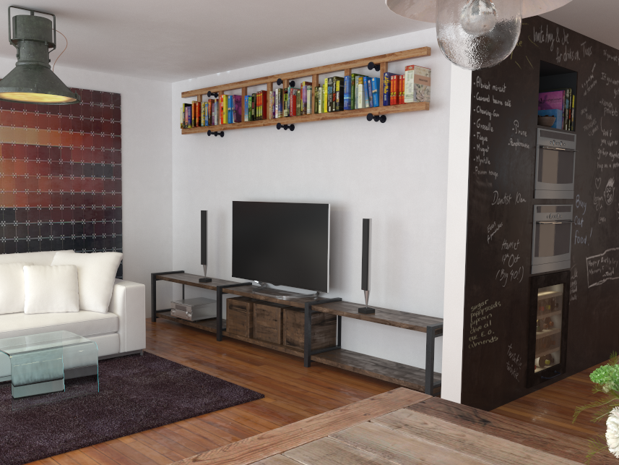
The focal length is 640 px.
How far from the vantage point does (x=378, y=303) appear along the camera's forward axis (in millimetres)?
4918

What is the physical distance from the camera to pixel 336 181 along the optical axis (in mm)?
5198

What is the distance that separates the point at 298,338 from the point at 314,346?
15 centimetres

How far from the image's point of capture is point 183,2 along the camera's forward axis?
395cm

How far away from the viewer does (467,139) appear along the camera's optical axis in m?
3.71

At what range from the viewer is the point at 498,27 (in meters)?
1.22

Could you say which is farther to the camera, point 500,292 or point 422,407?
point 500,292

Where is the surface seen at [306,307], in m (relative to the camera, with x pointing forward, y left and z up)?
(4.95, 0.02, -0.58)

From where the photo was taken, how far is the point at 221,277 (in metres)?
6.36

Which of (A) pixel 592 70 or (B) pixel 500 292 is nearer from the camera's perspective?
(B) pixel 500 292

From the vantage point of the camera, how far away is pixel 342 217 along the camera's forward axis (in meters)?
5.16

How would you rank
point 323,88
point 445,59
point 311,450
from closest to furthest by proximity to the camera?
point 311,450, point 445,59, point 323,88

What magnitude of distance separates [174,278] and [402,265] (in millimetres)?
2597

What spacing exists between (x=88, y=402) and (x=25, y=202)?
2581mm

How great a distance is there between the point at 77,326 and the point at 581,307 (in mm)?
3813

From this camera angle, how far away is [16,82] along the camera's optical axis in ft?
12.9

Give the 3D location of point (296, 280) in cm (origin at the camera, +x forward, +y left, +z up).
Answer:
(529, 11, -40)

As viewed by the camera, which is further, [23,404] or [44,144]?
[44,144]

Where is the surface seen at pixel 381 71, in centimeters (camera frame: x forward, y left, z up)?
(465, -52, 116)

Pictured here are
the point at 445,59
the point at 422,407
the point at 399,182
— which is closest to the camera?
the point at 422,407

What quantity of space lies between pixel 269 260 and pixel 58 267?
5.58 ft

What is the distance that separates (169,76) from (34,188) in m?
1.72

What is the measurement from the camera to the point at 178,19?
435 cm
